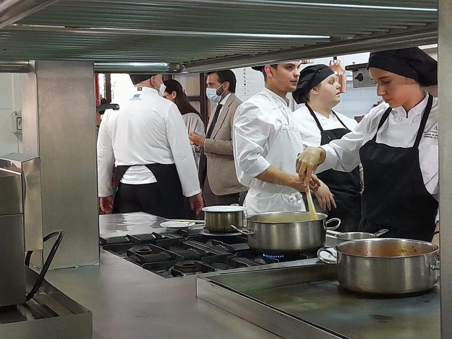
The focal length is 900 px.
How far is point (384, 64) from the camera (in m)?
4.582
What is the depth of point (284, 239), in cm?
318.9
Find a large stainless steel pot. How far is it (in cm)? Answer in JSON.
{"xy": [385, 265], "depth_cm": 272.1}
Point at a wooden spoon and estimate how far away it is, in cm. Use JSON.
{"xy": [311, 205], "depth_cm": 379.5}
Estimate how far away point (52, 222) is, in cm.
321.9
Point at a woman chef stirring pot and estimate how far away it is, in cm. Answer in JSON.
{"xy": [393, 148], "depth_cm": 463.0}
